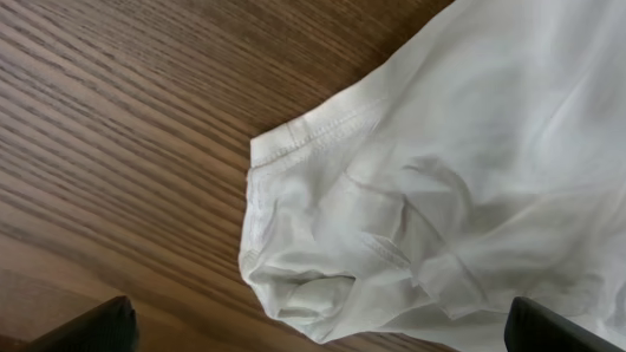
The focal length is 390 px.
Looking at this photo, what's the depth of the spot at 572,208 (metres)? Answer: 0.199m
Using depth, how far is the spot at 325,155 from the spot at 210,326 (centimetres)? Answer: 14.6cm
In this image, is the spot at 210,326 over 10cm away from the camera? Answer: Yep
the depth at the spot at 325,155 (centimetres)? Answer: 18.5cm
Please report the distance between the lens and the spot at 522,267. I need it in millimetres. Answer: 217mm
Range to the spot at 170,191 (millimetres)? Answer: 194mm
